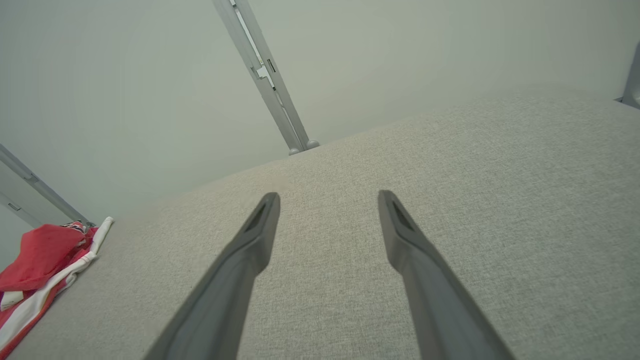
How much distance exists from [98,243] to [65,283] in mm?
95

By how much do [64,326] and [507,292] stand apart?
1.647ft

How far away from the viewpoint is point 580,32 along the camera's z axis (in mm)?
591

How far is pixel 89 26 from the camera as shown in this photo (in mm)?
616

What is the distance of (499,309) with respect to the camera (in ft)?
0.53

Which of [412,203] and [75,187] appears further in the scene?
[75,187]

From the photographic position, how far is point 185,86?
27.79 inches

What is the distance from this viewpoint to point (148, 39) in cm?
63.4

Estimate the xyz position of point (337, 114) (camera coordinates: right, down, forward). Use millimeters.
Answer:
(54, -197, 751)

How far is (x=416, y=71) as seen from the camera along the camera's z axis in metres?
0.67

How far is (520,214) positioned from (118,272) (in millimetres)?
502

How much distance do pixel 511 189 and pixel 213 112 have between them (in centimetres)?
75.8

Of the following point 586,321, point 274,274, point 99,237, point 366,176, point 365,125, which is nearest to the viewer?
point 586,321

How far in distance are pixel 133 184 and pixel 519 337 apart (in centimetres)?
114.6

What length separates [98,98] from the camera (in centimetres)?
73.0

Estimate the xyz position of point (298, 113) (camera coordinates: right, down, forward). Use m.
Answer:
(-0.066, -0.202, 0.756)

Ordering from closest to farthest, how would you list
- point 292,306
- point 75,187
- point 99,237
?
point 292,306 → point 99,237 → point 75,187

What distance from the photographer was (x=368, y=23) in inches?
23.97

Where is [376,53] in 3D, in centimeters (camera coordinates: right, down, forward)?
(14.9, -33.3, 64.7)

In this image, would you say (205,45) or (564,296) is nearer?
(564,296)

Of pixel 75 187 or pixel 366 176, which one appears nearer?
pixel 366 176

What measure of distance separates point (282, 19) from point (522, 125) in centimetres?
57.2

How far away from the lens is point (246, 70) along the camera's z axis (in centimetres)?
67.7
